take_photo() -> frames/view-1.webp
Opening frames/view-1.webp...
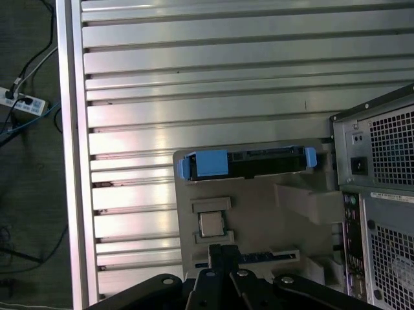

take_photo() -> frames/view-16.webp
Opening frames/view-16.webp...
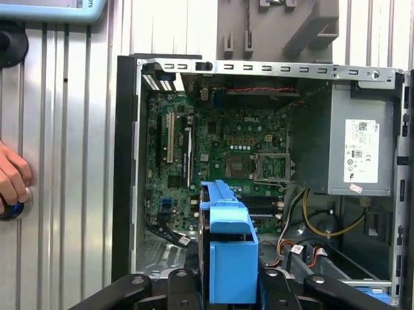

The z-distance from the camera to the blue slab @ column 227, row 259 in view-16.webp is 10.7 cm.
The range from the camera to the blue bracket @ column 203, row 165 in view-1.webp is 21.4 cm.
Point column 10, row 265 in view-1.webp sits 116.9 cm from the camera.
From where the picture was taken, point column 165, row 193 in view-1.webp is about 37.1 cm away.
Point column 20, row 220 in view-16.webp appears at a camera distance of 47.2 cm.
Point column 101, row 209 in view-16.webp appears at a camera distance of 47.2 cm.
